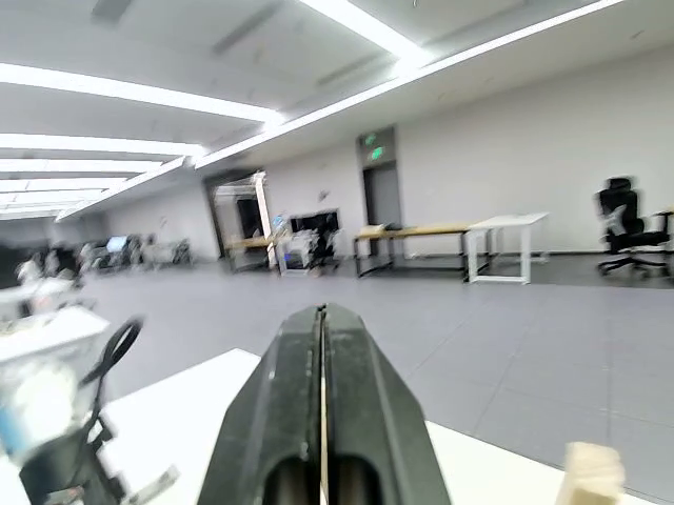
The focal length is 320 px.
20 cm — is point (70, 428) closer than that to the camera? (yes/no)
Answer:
No
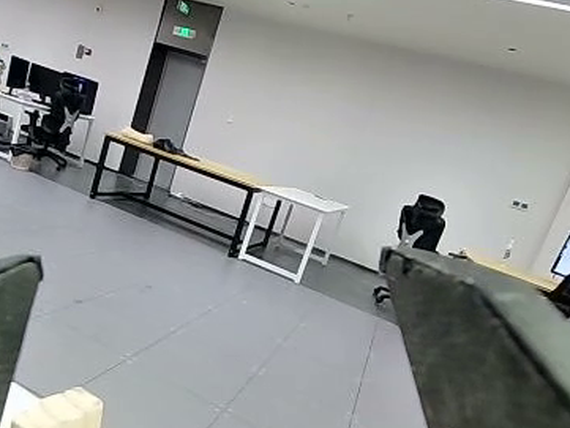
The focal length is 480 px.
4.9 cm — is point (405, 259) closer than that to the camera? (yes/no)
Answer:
No
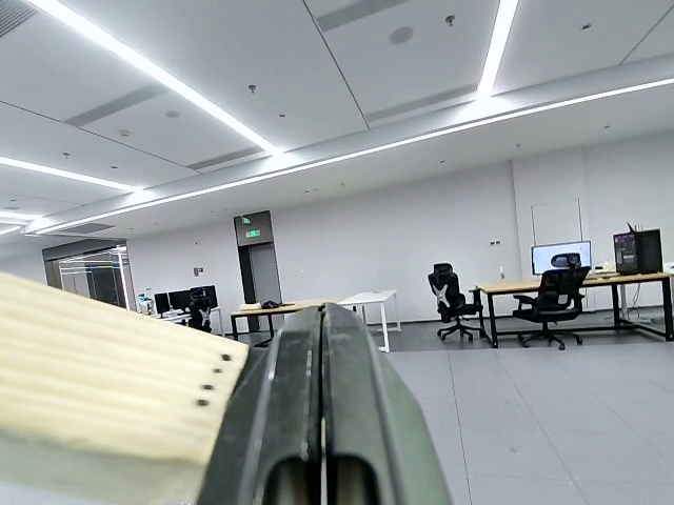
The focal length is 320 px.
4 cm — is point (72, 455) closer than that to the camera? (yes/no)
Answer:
No
